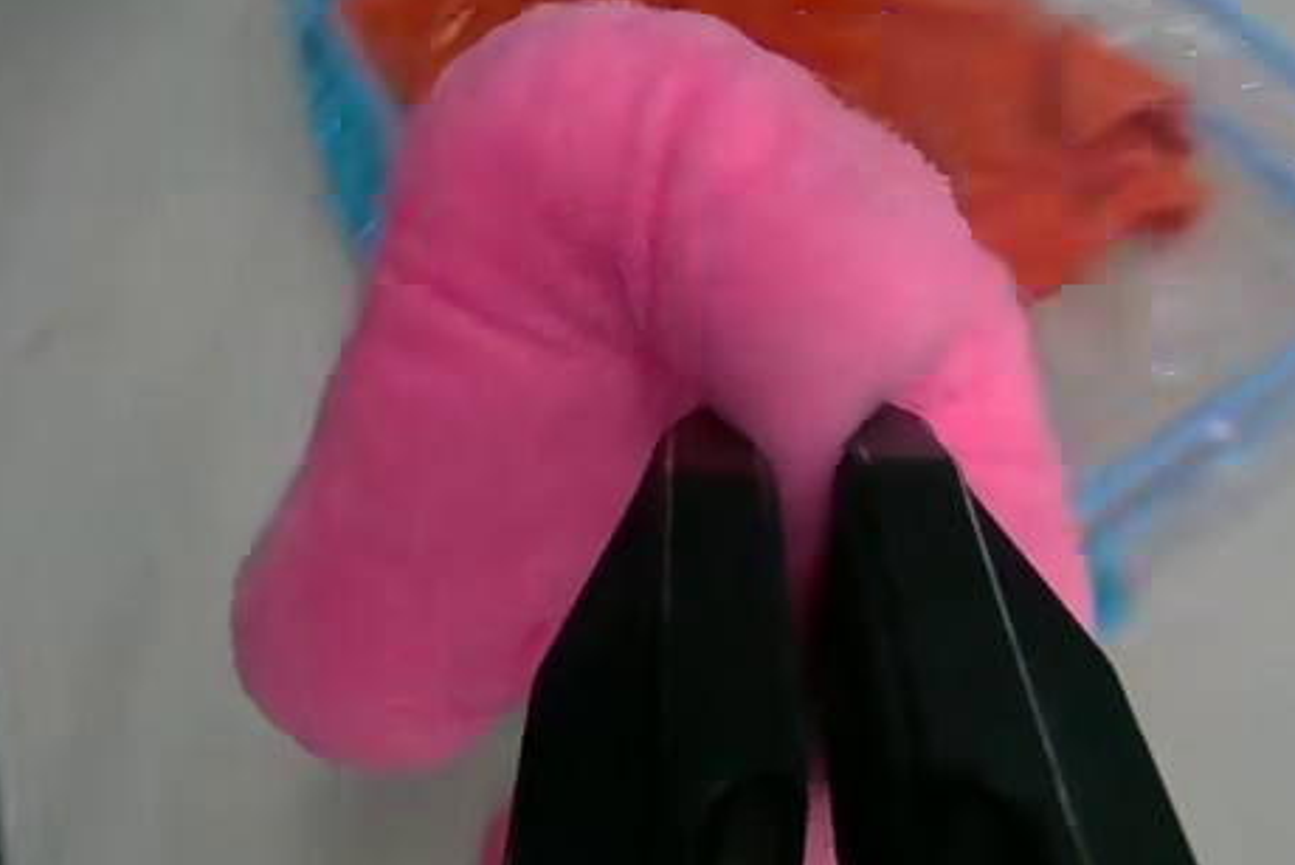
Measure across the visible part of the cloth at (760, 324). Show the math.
Actual size ≈ 6.8 cm
Endpoints: (317, 424), (1004, 270)
Size in the image = √((1004 − 317)² + (424 − 270)²) = 704 px
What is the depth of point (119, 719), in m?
0.223
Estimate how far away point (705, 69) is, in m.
0.092
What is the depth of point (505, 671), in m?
0.114
